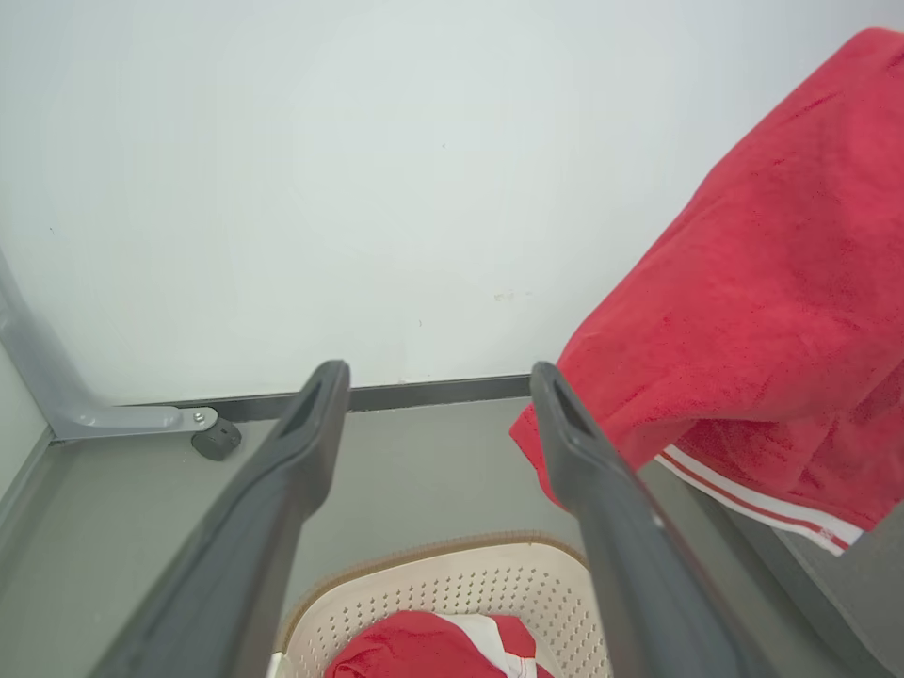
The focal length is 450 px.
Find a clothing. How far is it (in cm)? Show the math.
Pixel: (419, 643)
Endpoints: (348, 644), (535, 644)
Size in pixels = 535 - 348 = 187 px
Actual size: about 19.2 cm
Distance = focal length * actual size / size in pixels = 450 * 19.2 / 187 = 46.2 cm
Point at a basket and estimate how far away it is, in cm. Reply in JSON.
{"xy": [515, 575], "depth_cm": 45.3}
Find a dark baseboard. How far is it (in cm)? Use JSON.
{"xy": [251, 408], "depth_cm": 68.4}
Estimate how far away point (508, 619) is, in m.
0.469
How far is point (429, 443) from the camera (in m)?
0.699
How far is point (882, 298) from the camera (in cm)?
12.4
